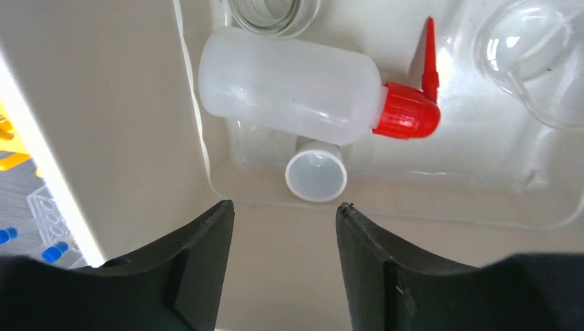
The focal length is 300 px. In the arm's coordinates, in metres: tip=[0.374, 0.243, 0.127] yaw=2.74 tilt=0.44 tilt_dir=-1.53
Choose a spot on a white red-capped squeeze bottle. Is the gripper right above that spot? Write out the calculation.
White red-capped squeeze bottle: at (289, 89)
Spot straight below the gripper: (302, 150)
Error right in the picture ≈ -0.008 m
Error up in the picture ≈ 0.043 m
Picture right, in the arm's axes = (cos(yaw), sin(yaw)) = (cos(2.74), sin(2.74)) = (-0.920, 0.391)
Picture up, in the arm's axes = (-sin(yaw), cos(yaw)) = (-0.391, -0.920)
Move = error right × picture right + error up × picture up = -0.008 × (-0.920, 0.391) + 0.043 × (-0.391, -0.920) = (-0.009, -0.043) m
New position = tip + move = (0.374, 0.243) + (-0.009, -0.043) = (0.365, 0.200) m
Distance to move = √((-0.009)² + (-0.043)²) = 0.044 m
Lined up (within 0.02 m)? 0.044 ≥ 0.02, so no
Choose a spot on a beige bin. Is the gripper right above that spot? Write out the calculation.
Beige bin: at (103, 103)
Spot straight below the gripper: (302, 150)
Error right in the picture ≈ -0.076 m
Error up in the picture ≈ 0.050 m
Picture right, in the arm's axes = (cos(yaw), sin(yaw)) = (cos(2.74), sin(2.74)) = (-0.920, 0.391)
Picture up, in the arm's axes = (-sin(yaw), cos(yaw)) = (-0.391, -0.920)
Move = error right × picture right + error up × picture up = -0.076 × (-0.920, 0.391) + 0.050 × (-0.391, -0.920) = (0.050, -0.076) m
New position = tip + move = (0.374, 0.243) + (0.050, -0.076) = (0.424, 0.167) m
Distance to move = √(0.050² + (-0.076)²) = 0.091 m
Lined up (within 0.02 m)? 0.091 ≥ 0.02, so no
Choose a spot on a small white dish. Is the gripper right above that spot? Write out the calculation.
Small white dish: at (315, 171)
Spot straight below the gripper: (302, 150)
Error right in the picture ≈ 0.009 m
Error up in the picture ≈ -0.019 m
Picture right, in the arm's axes = (cos(yaw), sin(yaw)) = (cos(2.74), sin(2.74)) = (-0.920, 0.391)
Picture up, in the arm's axes = (-sin(yaw), cos(yaw)) = (-0.391, -0.920)
Move = error right × picture right + error up × picture up = 0.009 × (-0.920, 0.391) + (-0.019) × (-0.391, -0.920) = (-0.001, 0.021) m
New position = tip + move = (0.374, 0.243) + (-0.001, 0.021) = (0.373, 0.264) m
Distance to move = √((-0.001)² + 0.021²) = 0.021 m
Lined up (within 0.02 m)? 0.021 ≥ 0.02, so no
